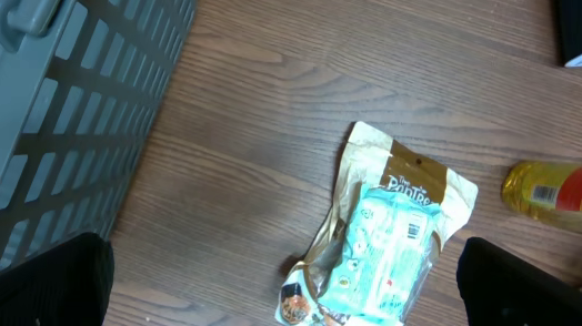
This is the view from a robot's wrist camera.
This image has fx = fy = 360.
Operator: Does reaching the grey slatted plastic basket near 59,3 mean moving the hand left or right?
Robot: Left.
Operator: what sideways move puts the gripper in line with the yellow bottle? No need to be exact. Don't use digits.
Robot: Right: twenty-six centimetres.
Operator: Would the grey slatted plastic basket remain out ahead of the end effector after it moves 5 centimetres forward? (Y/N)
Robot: Y.
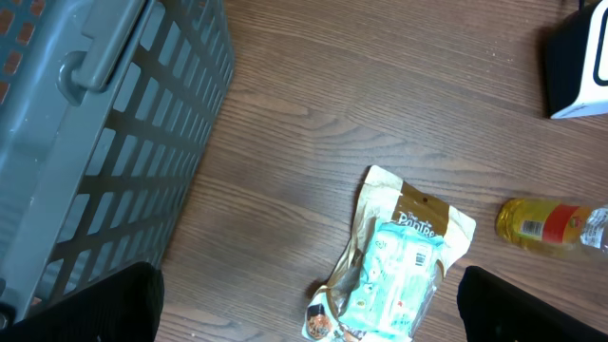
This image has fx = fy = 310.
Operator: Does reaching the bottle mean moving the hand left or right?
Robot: Right.
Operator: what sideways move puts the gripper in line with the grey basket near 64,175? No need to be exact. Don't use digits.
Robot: Left: eleven centimetres.
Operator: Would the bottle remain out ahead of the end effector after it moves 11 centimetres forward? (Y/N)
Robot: Y.
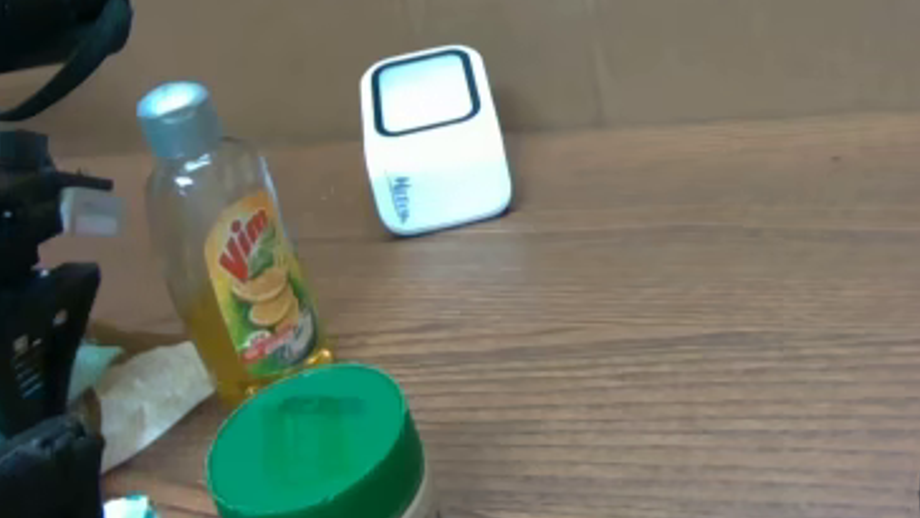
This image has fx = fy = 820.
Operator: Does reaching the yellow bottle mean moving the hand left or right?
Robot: Left.
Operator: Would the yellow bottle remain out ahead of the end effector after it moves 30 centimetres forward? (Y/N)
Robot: N.
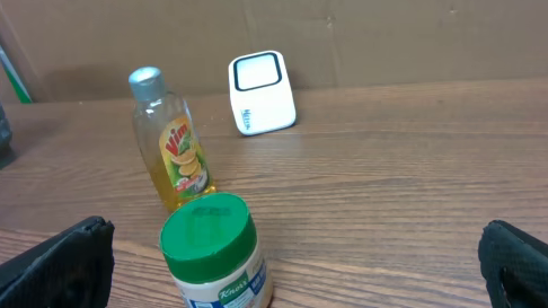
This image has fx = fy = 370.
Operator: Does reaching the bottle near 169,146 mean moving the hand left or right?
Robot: Left.
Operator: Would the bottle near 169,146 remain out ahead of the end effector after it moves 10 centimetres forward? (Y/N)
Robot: Y.
